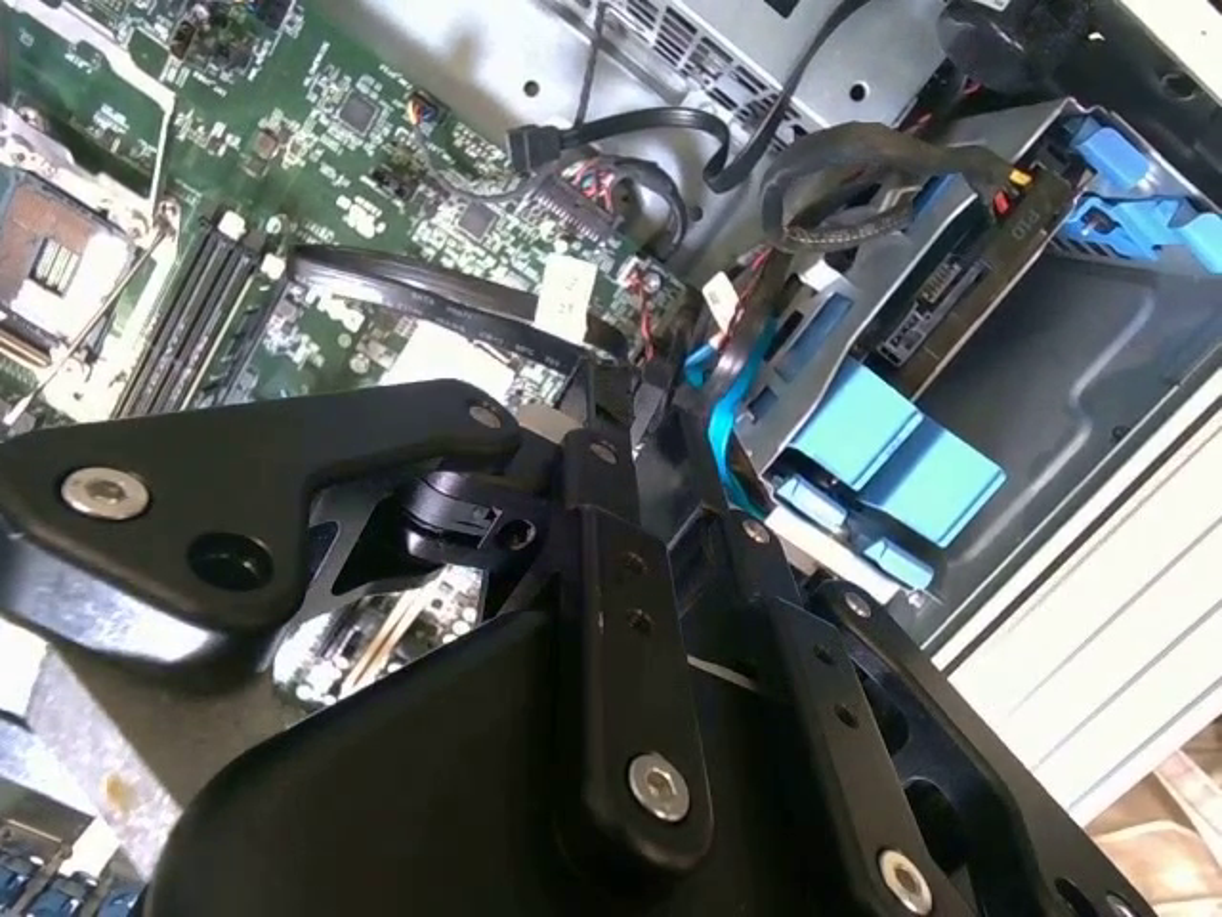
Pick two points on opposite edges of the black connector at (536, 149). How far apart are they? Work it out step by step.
Actual span ≈ 2.0 cm
Opposite edges: (508, 149), (562, 149)
Apparent span = 562 − 508 = 54 px
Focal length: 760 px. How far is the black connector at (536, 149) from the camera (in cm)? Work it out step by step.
Depth = focal length × actual span ÷ apparent span = 760 × 2.0 ÷ 54 = 28.1 cm
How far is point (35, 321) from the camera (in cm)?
31.0
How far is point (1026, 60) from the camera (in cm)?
17.7
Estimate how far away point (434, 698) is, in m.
0.07
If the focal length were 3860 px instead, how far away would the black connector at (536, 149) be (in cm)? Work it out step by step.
Depth = focal length × actual span ÷ apparent span = 3860 × 2.0 ÷ 54 = 143.0 cm
